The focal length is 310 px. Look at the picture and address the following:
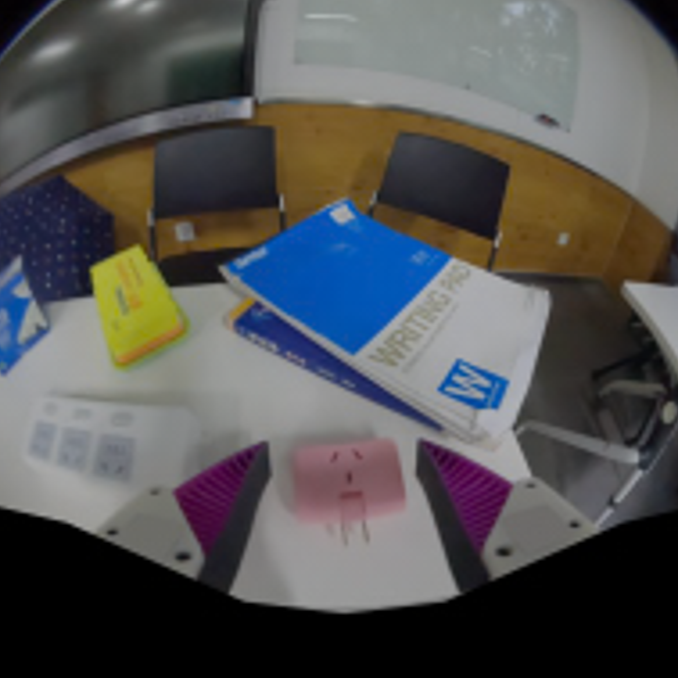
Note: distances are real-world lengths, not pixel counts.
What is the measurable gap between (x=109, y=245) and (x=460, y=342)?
4.023 feet

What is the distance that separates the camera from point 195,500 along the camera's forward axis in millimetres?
98

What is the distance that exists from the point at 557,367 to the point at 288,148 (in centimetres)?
167.9

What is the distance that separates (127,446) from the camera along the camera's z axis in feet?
0.56

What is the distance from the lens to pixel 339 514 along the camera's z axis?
0.505 feet

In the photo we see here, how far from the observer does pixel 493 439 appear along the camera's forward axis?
0.20 m

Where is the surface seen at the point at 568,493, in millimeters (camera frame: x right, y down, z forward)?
(932, 644, 892)

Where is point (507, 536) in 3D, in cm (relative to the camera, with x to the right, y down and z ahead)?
(5.0, 6.0, 7.0)

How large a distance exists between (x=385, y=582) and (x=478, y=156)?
1126 mm

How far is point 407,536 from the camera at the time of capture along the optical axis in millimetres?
176

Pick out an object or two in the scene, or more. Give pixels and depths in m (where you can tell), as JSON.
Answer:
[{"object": "white table", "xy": [195, 414]}, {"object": "yellow box", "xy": [134, 299], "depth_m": 0.261}, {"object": "blue book", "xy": [356, 278], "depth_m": 0.321}]

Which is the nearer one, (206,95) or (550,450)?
(206,95)

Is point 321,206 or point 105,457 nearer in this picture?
point 105,457

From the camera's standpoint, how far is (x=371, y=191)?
4.219ft

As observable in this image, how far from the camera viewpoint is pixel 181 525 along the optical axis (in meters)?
0.08

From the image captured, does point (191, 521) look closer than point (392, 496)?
Yes

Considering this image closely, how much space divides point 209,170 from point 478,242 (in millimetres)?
1428

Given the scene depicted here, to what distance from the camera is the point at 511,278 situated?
1.82m
